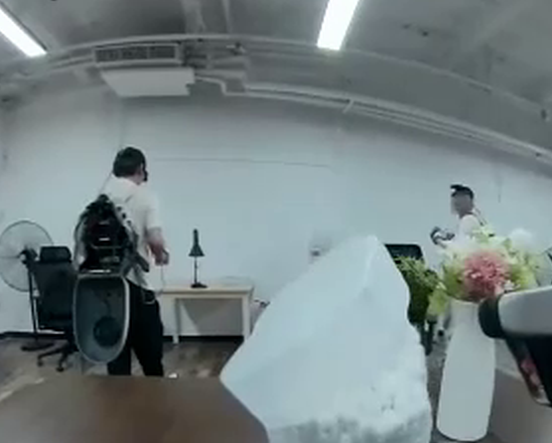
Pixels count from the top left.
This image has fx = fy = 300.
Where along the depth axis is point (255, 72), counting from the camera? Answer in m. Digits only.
3.40

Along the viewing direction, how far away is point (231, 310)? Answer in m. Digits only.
3.25

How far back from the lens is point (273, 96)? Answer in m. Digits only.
3.18

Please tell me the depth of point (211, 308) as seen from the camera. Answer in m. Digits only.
3.25

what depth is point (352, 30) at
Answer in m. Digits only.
3.13

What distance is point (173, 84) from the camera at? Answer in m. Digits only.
3.18

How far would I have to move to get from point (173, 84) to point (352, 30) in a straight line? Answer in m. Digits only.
1.94

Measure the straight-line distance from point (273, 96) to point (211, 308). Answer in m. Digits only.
2.33

